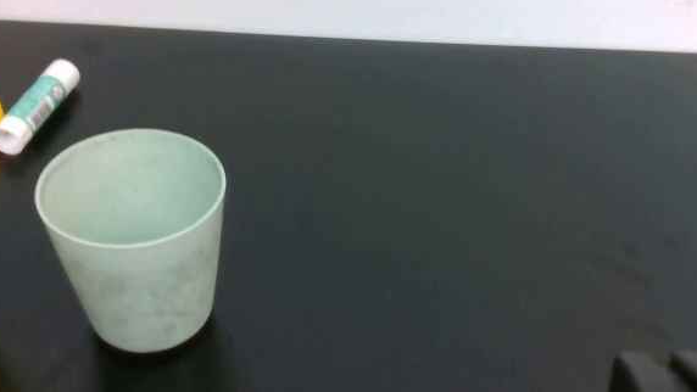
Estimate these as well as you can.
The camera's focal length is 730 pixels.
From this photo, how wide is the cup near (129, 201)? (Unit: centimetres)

7.5 cm

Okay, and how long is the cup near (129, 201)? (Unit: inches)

4.2 in

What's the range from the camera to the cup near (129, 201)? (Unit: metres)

0.377 m

